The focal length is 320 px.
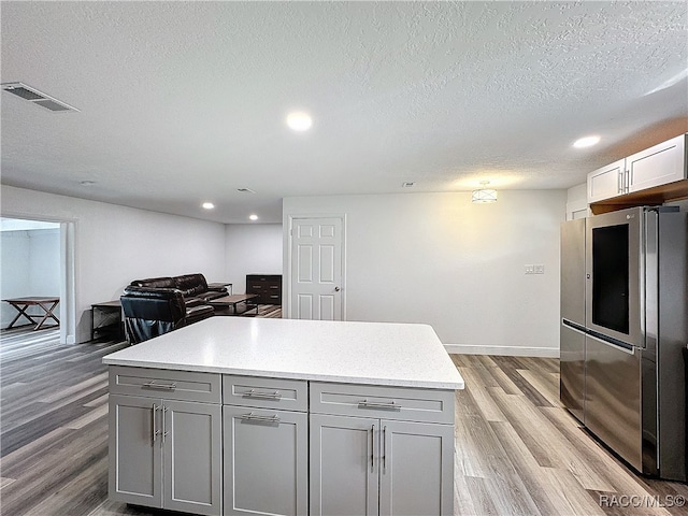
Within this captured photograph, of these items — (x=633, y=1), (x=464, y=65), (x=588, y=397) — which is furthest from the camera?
(x=588, y=397)

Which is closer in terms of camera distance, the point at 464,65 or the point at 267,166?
the point at 464,65

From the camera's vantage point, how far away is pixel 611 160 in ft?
10.4

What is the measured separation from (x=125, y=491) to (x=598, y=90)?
136 inches

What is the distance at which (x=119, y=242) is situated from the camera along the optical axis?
6.06 meters

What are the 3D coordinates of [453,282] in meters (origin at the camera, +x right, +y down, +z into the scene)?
(1.66, 0.37, 4.88)

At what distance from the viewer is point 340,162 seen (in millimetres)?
3283

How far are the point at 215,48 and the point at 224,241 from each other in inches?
349

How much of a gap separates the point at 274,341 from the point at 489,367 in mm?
3342

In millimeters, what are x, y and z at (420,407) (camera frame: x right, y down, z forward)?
(358, 698, 1495)

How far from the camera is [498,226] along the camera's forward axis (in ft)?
15.7

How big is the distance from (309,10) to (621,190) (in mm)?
2642

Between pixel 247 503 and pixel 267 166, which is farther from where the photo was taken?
pixel 267 166

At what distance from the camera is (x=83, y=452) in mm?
2365

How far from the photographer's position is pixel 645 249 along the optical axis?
2096 mm

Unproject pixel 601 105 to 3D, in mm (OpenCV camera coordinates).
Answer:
(1599, -945, 1995)

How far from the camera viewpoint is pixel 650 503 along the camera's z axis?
6.28ft

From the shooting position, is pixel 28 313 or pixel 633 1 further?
pixel 28 313

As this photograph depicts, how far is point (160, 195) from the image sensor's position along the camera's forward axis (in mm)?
5027

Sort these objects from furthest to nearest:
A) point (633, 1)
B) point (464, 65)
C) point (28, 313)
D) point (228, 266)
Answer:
point (228, 266)
point (28, 313)
point (464, 65)
point (633, 1)

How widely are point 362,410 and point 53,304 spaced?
26.9 ft

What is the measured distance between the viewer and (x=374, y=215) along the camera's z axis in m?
5.04

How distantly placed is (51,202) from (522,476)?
6.64 metres
